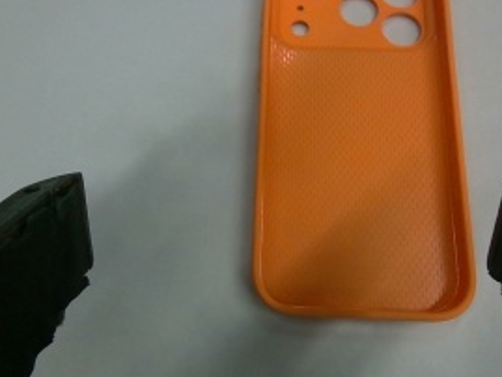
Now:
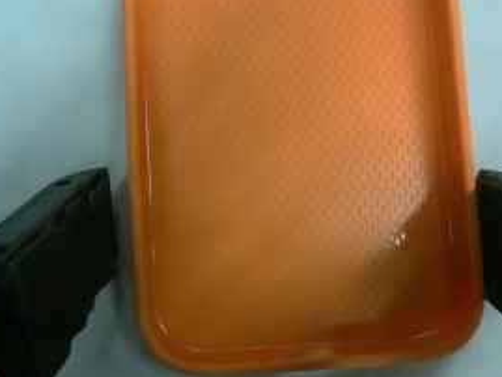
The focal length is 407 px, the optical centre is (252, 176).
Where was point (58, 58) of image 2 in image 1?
[211, 119]
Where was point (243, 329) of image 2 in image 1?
[315, 295]
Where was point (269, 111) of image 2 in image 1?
[340, 160]
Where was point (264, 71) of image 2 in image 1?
[338, 137]
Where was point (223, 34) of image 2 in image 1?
[314, 113]
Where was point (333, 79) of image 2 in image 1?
[381, 145]
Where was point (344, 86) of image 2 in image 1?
[388, 150]
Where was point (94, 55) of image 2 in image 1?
[233, 118]
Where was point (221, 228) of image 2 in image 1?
[305, 229]
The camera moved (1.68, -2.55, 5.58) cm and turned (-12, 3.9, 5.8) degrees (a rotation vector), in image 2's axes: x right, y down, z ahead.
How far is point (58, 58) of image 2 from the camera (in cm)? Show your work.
Match in image 1: (211, 119)
Lens distortion: small
Corrected for the turn = (211, 119) rotated by (12, -3.9, -5.8) degrees = (169, 33)
Disparity in x = 169 - 58 = 111 px
Pixels from centre = 169 - 252 = -83 px
Depth = (focal length * move right - pixels from centre * move ahead) / disparity = (407 * 1.68 - (-83) * 5.58) / 111 = (683.76 - (-463.14)) / 111 = 1146.9 / 111 = 10.3 cm
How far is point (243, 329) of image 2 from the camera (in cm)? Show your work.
Match in image 1: (315, 295)
Lens distortion: small
Corrected for the turn = (315, 295) rotated by (12, -3.9, -5.8) degrees = (292, 201)
Disparity in y = 201 - 329 = -128 px
Pixels from centre = 201 - 176 = 25 px
Depth = (focal length * move down - pixels from centre * move ahead) / disparity = (407 * (-2.55) - 25 * 5.58) / (-128) = (-1037.85 - 139.5) / (-128) = -1177.35 / (-128) = 9.2 cm
